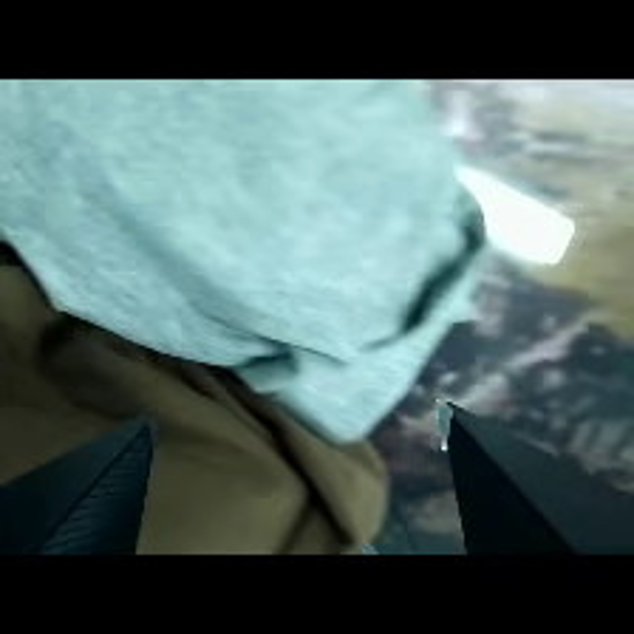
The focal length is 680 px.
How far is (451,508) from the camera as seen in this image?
373mm

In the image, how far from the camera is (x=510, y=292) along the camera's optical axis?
35.4 centimetres

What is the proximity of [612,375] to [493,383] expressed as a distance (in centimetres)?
7.4

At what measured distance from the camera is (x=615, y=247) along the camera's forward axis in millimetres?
363

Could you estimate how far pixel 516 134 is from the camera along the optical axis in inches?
13.16

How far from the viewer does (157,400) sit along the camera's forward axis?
1.022ft

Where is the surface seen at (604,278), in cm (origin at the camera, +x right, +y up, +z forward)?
(16.6, 2.6, 36.6)

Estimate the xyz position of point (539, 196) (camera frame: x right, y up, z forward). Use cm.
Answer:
(12.4, 6.7, 34.5)

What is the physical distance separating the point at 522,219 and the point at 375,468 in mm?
148

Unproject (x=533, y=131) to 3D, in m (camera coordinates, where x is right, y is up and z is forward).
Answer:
(0.118, 0.097, 0.336)

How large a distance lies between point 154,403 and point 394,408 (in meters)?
0.122

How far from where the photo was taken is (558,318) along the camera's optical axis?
0.365 m

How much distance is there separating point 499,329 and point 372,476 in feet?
0.335

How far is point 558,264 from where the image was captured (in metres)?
0.357

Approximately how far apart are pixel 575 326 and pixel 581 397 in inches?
1.65

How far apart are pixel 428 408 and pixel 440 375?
19mm

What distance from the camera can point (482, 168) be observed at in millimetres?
334

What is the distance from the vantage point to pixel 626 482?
401mm
